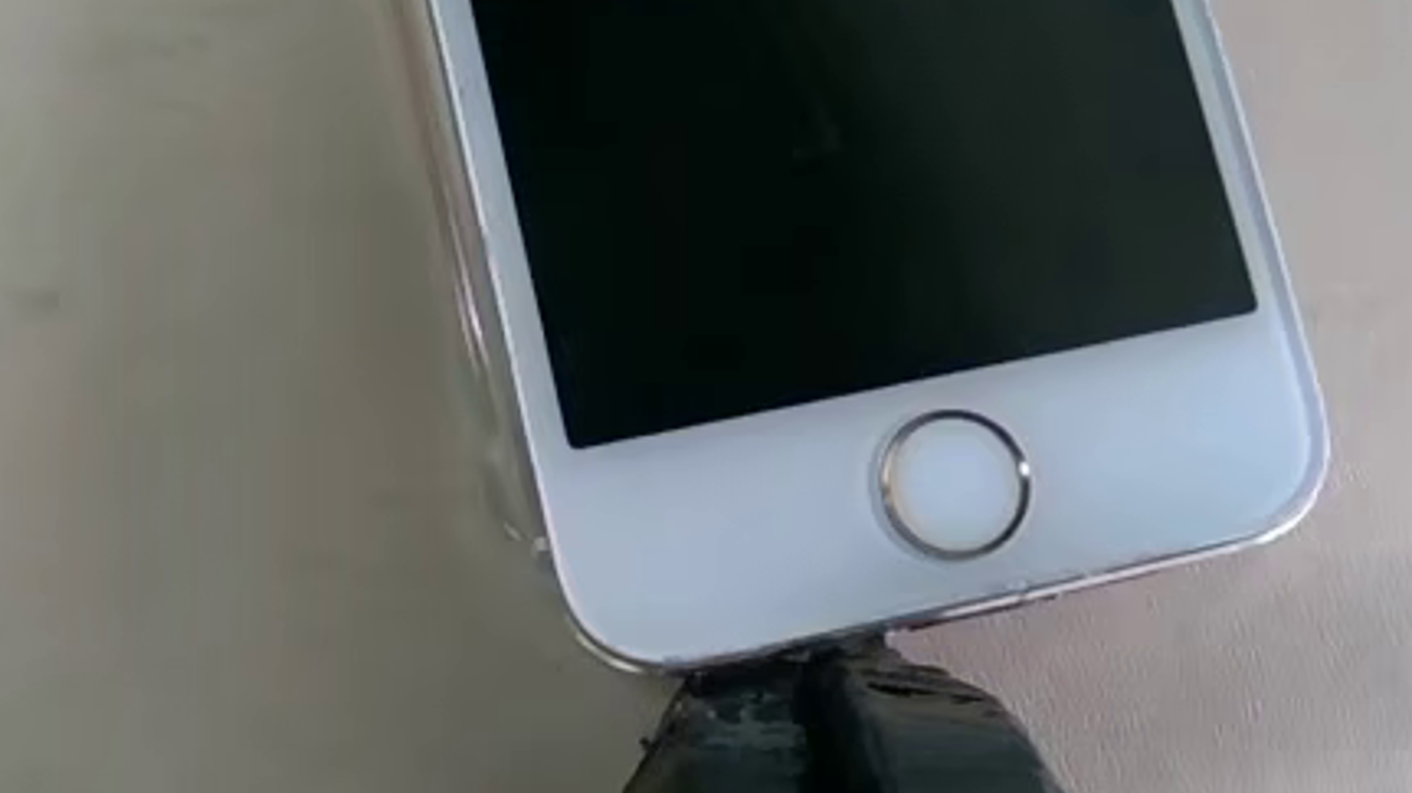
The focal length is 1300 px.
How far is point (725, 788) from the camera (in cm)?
7.5
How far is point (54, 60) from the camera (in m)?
0.102
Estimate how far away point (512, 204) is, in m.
0.089
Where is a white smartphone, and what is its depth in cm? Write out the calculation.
Position in the image: (879, 296)
Endpoints: (456, 253), (1233, 97)
Size in pixels = √((1233 − 456)² + (253 − 97)²) = 793 px
Actual size ≈ 5.9 cm
Distance from the camera = focal length × actual size / size in pixels = 1300 × 5.9 / 793 = 9.7 cm
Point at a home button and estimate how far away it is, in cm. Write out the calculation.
Position in the image: (954, 480)
Endpoints: (954, 414), (954, 558)
Size in pixels = 558 − 414 = 144 px
Actual size ≈ 1.0 cm
Distance from the camera = focal length × actual size / size in pixels = 1300 × 1.0 / 144 = 9.0 cm
